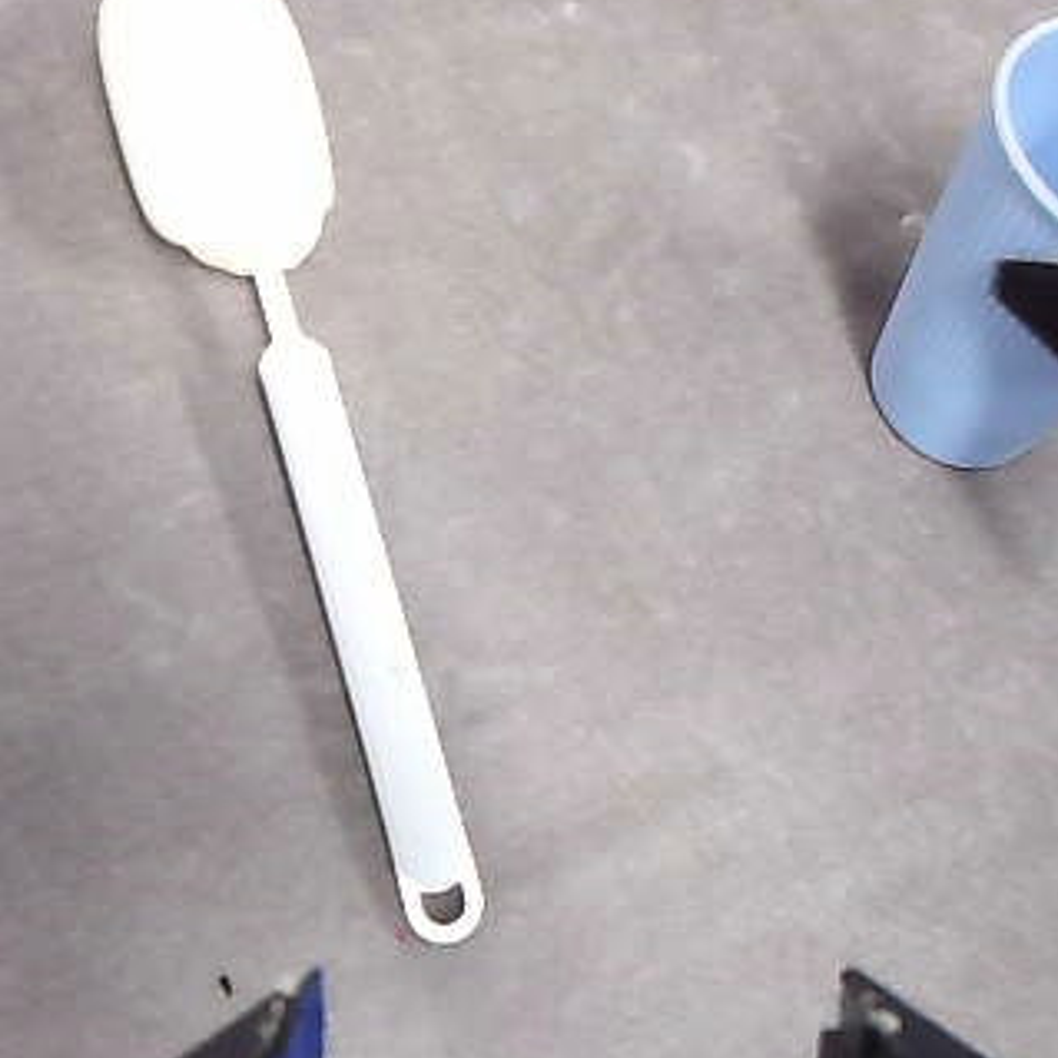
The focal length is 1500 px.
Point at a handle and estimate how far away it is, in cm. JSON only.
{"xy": [409, 777], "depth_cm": 37.1}
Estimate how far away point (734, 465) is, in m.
0.45
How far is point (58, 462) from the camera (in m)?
0.40
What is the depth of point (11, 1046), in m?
0.34
